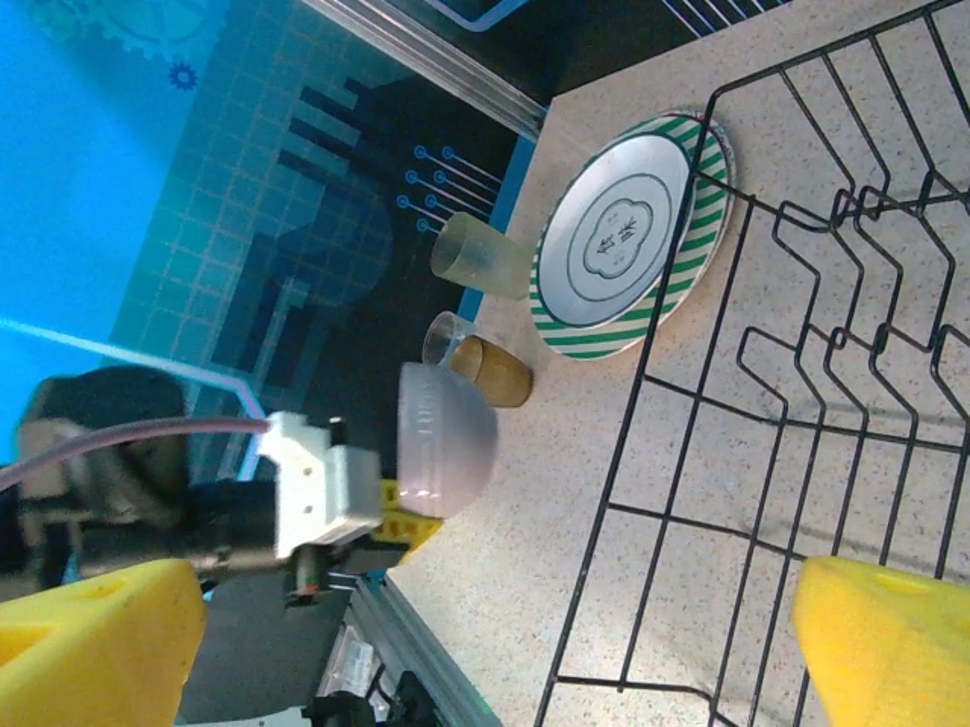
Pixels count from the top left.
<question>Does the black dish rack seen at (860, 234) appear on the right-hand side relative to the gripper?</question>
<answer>Yep.</answer>
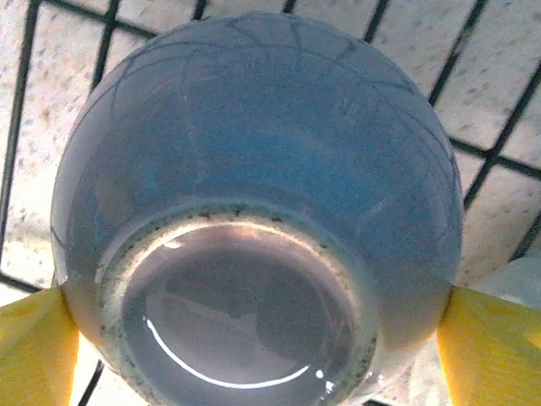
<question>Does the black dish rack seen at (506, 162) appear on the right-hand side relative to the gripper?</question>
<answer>Yep.</answer>
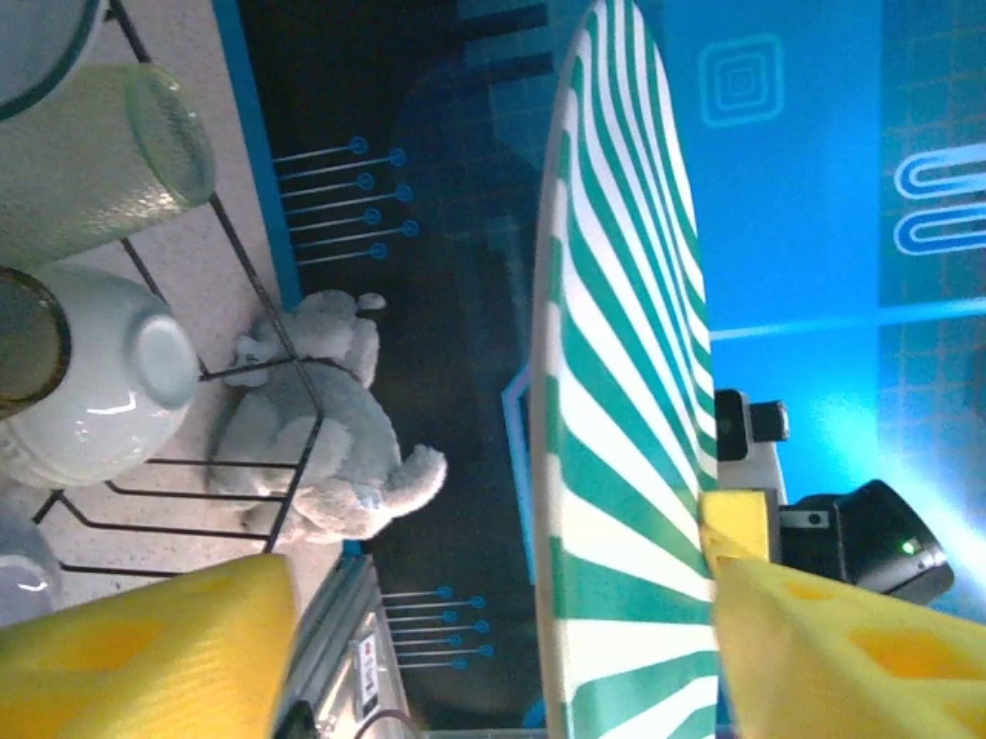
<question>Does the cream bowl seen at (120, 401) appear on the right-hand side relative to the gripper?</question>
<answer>Nope.</answer>
